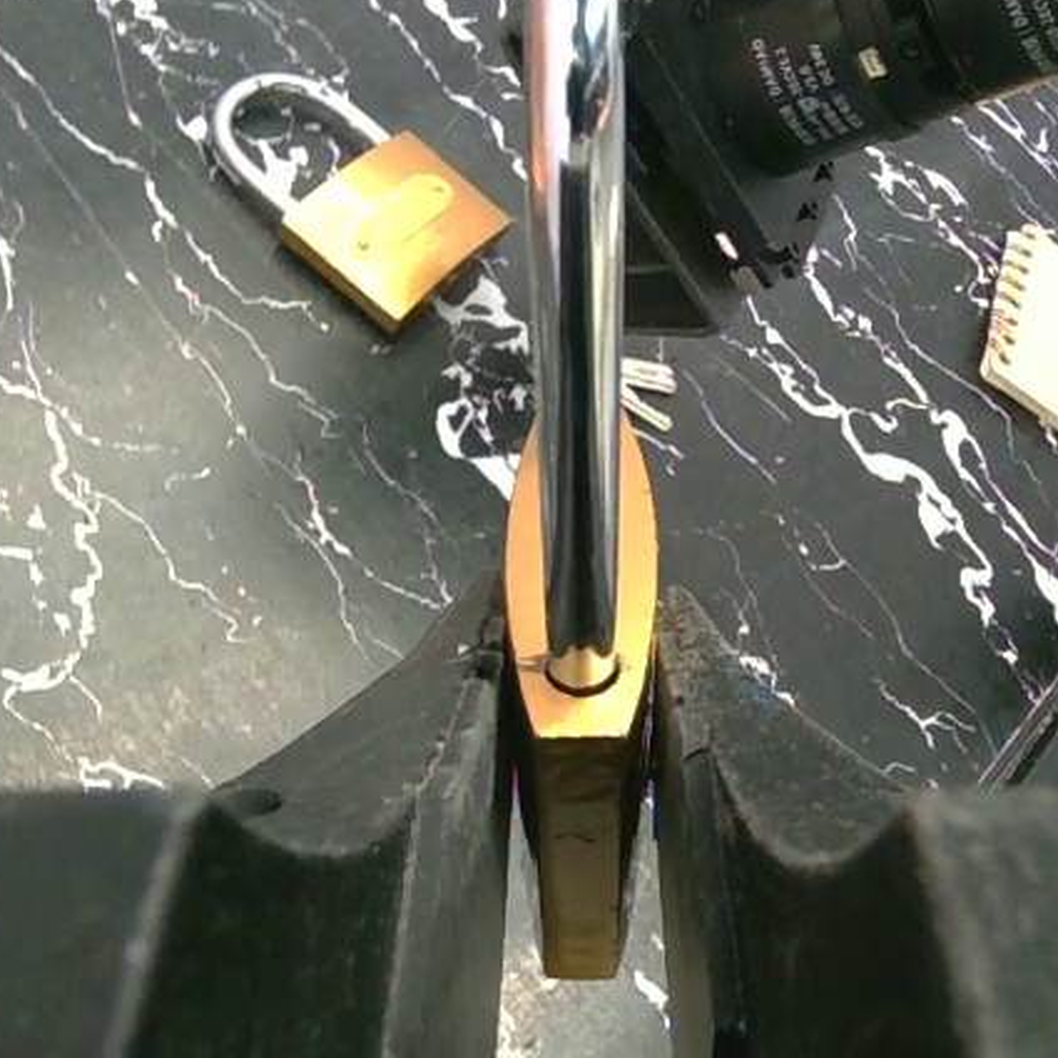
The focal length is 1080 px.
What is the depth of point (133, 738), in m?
0.272
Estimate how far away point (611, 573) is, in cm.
9.5
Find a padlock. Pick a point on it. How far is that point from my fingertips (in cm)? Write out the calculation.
Where the fingertips would meet: pixel (583, 599), depth ≈ 14.9 cm
Padlock: pixel (397, 222), depth ≈ 36.0 cm
Forward = object depth − fingertip depth = 36.0 − 14.9 = 21.1 cm
Right of the fingertips ≈ -6.6 cm
Down from the fingertips ≈ -10.1 cm
Straight-line distance = √(forward² + right² + down²) = √(21.1² + (-6.6)² + (-10.1)²) = 24.3 cm
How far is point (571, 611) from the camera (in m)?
0.096
